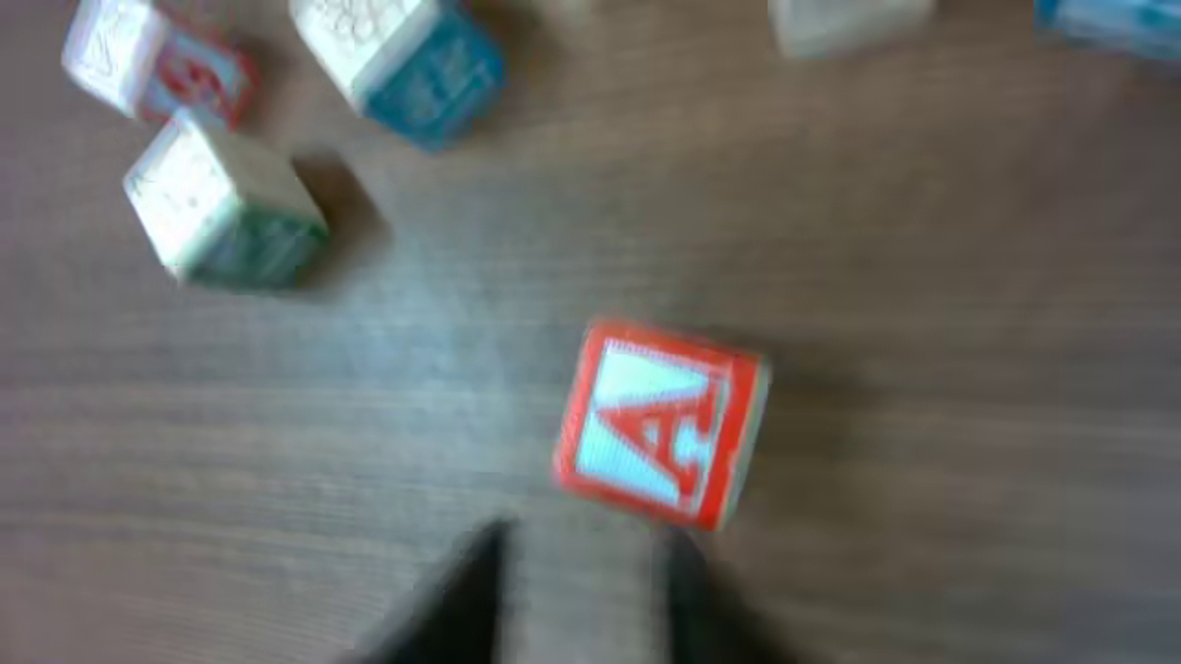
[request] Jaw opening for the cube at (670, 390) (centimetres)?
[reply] 3.1 centimetres
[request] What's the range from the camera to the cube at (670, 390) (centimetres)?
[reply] 10.0 centimetres
